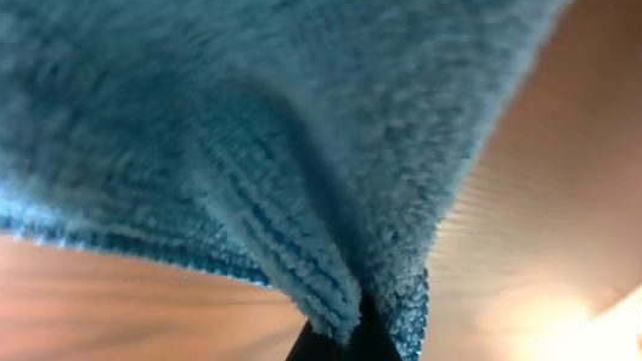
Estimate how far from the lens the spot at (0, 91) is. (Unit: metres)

0.08 metres.

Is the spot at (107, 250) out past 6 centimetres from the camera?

Yep.

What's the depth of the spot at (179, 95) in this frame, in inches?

4 inches.

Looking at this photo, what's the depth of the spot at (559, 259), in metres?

0.28 metres.

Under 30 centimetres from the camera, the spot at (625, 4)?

Yep.

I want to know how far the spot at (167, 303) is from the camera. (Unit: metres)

0.14 metres.

